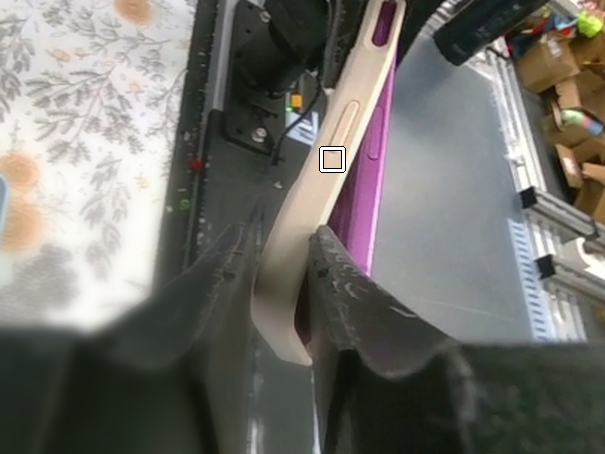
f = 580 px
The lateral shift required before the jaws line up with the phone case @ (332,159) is 0.015 m to the right.
